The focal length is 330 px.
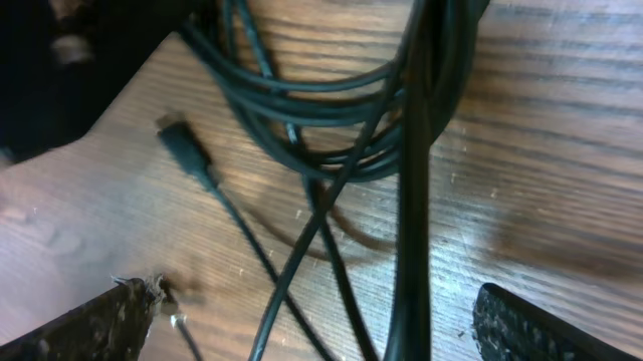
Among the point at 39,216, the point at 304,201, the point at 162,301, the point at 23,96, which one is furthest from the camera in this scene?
the point at 39,216

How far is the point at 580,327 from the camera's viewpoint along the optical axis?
10.1cm

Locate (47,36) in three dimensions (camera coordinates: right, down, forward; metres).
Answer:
(-0.059, -0.031, 0.070)

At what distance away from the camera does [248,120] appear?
0.133 m

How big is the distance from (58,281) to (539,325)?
32.5 cm

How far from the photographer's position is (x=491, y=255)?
10.6 centimetres

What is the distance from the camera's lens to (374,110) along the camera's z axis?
0.109m

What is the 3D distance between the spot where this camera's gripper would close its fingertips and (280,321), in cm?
7.6

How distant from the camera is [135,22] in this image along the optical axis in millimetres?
93

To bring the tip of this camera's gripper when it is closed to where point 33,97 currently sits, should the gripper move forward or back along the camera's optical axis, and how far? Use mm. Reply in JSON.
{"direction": "back", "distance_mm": 27}

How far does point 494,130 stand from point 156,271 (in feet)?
0.632

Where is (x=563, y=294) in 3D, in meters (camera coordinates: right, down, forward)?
(0.076, 0.036, 0.100)

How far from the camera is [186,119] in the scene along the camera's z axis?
148 mm

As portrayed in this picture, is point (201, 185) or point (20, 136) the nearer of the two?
point (20, 136)

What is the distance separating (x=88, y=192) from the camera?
0.203 metres

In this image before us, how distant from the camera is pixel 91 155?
19.0 centimetres

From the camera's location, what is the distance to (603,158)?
0.086m

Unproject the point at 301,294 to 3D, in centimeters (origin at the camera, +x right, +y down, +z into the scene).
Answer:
(-0.8, 5.3, 14.8)

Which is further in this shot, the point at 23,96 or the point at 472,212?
the point at 472,212

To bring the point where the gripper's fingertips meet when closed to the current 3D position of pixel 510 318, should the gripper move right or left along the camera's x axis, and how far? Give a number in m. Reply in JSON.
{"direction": "right", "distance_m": 0.047}

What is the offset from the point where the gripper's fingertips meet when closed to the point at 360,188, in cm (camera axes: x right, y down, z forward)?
(1.5, -3.1, 2.5)

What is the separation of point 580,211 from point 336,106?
0.080 m

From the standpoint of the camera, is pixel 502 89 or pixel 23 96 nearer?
pixel 23 96

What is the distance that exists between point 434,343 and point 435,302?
0.063ft

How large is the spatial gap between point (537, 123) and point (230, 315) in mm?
165

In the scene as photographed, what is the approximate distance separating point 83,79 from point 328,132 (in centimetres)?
7.3

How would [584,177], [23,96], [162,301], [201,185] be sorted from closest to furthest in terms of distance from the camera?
[23,96]
[584,177]
[201,185]
[162,301]
